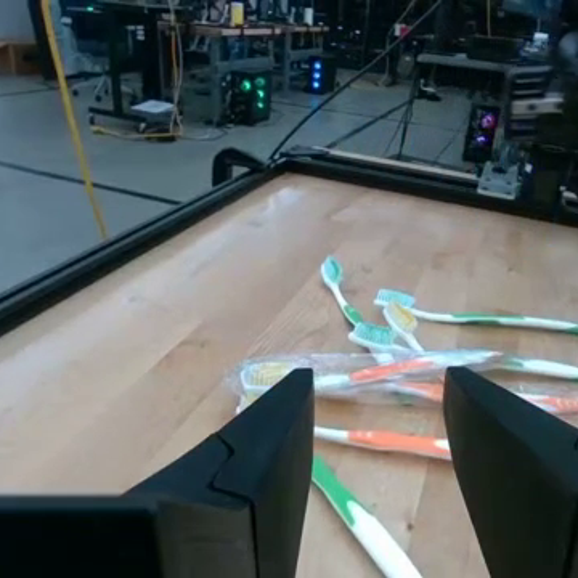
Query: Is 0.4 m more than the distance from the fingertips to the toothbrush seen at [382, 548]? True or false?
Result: true
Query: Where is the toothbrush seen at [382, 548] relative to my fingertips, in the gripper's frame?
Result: 0.015 m right, then 0.134 m down, then 0.087 m forward
